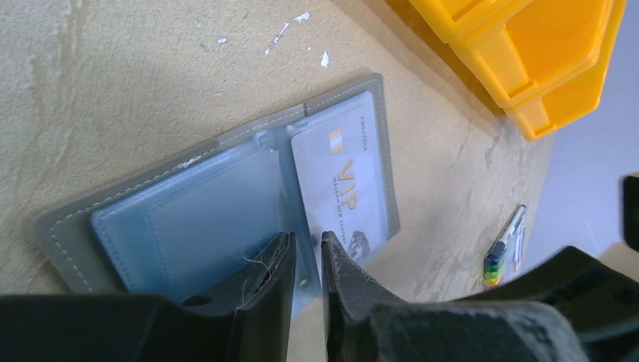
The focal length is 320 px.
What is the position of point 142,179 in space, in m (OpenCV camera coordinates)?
(-0.059, -0.002, 0.104)

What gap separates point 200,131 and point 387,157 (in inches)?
4.74

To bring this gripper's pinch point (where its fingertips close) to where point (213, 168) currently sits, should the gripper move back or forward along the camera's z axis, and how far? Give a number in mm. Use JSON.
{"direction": "back", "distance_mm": 31}

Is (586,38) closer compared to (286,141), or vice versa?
(286,141)

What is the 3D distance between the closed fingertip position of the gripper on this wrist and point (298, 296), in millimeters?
33

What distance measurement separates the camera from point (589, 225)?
0.574m

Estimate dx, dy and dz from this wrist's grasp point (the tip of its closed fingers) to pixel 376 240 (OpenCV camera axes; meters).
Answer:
(0.039, 0.009, 0.049)

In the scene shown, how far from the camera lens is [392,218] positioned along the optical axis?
216 mm

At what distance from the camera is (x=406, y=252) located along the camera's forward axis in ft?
0.832

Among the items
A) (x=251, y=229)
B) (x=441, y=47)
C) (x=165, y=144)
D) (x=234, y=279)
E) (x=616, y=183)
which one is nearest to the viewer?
(x=234, y=279)

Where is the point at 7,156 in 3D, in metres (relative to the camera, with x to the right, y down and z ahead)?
(-0.081, -0.007, 0.082)

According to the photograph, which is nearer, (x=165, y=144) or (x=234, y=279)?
(x=234, y=279)

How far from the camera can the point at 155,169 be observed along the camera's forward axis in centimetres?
10.7

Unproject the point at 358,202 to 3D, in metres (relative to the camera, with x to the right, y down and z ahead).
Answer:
(0.018, 0.010, 0.177)

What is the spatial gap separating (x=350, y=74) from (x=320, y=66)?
22 millimetres

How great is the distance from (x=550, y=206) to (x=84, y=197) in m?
0.728

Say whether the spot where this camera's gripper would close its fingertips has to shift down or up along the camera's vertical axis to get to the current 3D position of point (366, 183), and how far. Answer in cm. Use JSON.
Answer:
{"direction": "up", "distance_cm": 2.5}

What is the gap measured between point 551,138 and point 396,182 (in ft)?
1.684

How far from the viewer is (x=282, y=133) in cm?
13.6

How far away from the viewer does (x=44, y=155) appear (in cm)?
8.7

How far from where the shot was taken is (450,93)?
0.834 ft

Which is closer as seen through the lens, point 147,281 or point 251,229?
point 147,281

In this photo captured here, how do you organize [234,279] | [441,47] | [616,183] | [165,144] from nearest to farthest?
[234,279]
[165,144]
[441,47]
[616,183]

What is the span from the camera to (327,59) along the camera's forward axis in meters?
0.154

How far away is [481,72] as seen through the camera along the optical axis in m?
0.213

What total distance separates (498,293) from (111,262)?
0.165 metres

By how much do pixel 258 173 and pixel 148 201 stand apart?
42 millimetres
